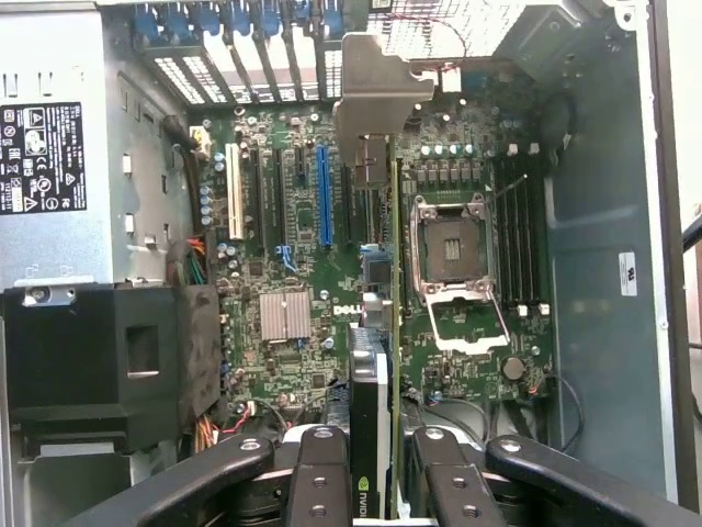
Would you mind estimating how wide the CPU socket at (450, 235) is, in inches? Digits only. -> 3.0
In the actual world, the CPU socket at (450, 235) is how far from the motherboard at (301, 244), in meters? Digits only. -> 0.139
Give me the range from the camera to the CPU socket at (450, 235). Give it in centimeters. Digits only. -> 40.2
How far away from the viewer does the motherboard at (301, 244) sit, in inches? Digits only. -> 15.7
